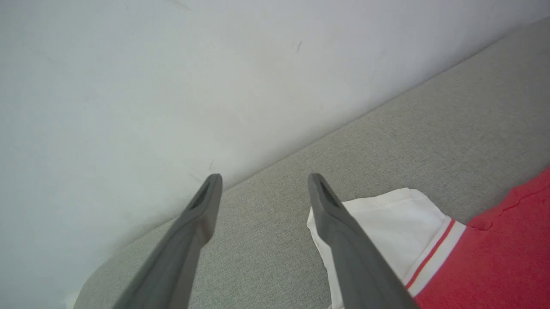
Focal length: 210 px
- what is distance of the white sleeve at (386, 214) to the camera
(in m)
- 0.242 meters.
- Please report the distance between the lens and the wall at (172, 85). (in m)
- 0.234 meters.
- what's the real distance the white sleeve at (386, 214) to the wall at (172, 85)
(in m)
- 0.285 meters.
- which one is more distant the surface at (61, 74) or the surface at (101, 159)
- The surface at (101, 159).
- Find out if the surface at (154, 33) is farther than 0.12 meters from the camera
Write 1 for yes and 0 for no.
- 1
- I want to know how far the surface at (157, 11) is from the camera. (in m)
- 0.182 meters.
